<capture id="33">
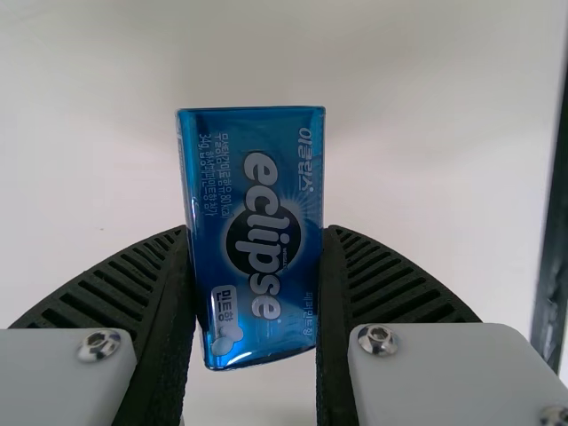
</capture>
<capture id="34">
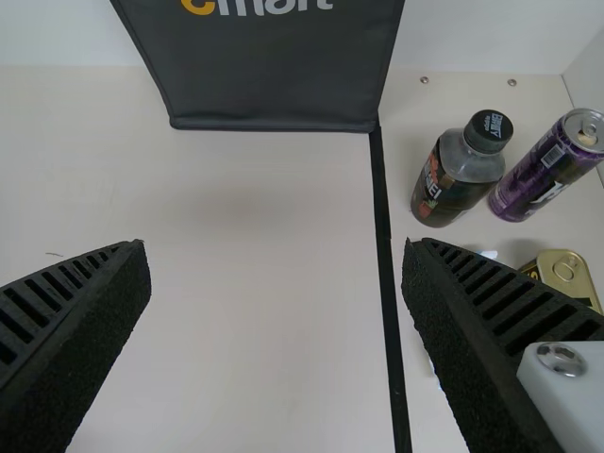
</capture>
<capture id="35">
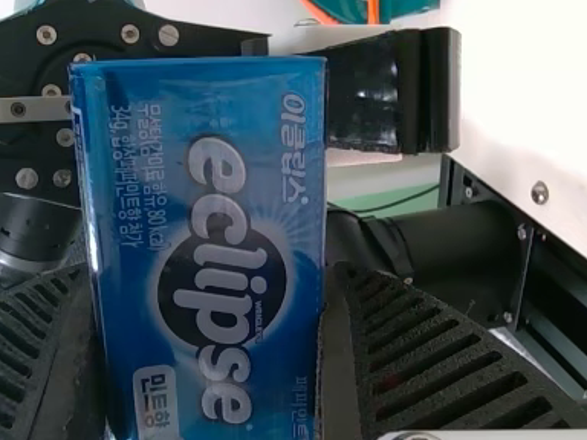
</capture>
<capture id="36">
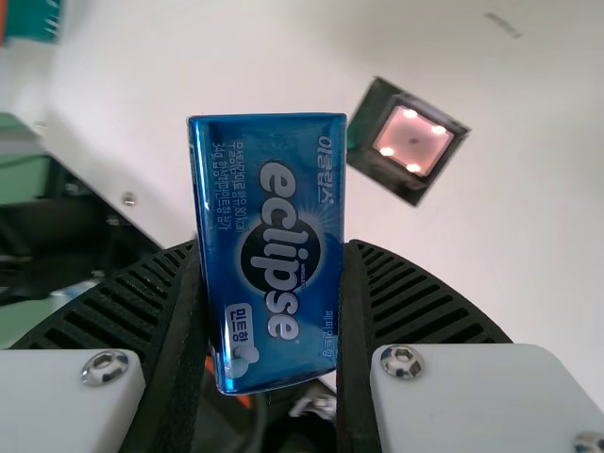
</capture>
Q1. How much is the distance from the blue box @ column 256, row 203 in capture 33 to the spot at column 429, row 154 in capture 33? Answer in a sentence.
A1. The distance of the blue box @ column 256, row 203 in capture 33 from the spot at column 429, row 154 in capture 33 is about 12 cm.

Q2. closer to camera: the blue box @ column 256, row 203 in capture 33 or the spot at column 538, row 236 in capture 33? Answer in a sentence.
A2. Between the blue box @ column 256, row 203 in capture 33 and the spot at column 538, row 236 in capture 33, the lens is nearest to the blue box @ column 256, row 203 in capture 33.

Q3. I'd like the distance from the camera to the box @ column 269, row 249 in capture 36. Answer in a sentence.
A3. Judging by eye, the box @ column 269, row 249 in capture 36 is 10 cm from the camera.

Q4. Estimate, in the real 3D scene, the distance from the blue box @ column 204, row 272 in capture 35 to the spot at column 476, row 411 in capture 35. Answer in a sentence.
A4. Going straight from the blue box @ column 204, row 272 in capture 35 to the spot at column 476, row 411 in capture 35 covers 4 cm.

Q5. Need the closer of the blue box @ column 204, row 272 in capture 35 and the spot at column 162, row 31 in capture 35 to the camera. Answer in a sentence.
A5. Looking at the blue box @ column 204, row 272 in capture 35 and the spot at column 162, row 31 in capture 35, the camera sits closer to the blue box @ column 204, row 272 in capture 35.

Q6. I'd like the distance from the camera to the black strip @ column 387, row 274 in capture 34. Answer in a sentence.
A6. The black strip @ column 387, row 274 in capture 34 sits 46 cm from the camera.

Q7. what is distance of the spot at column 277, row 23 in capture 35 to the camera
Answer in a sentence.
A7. The camera's distance to the spot at column 277, row 23 in capture 35 comes out to 76 cm.

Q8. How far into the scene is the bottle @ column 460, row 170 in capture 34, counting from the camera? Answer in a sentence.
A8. The camera depth at the bottle @ column 460, row 170 in capture 34 is 37 cm.

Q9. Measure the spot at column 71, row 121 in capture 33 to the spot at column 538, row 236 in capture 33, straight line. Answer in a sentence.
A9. The spot at column 71, row 121 in capture 33 and the spot at column 538, row 236 in capture 33 are 26 cm apart.

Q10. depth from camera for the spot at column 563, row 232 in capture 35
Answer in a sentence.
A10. Along the camera's viewing axis, the spot at column 563, row 232 in capture 35 is 37 cm out.

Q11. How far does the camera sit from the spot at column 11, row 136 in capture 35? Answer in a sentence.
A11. The distance from the camera to the spot at column 11, row 136 in capture 35 is 18 cm.

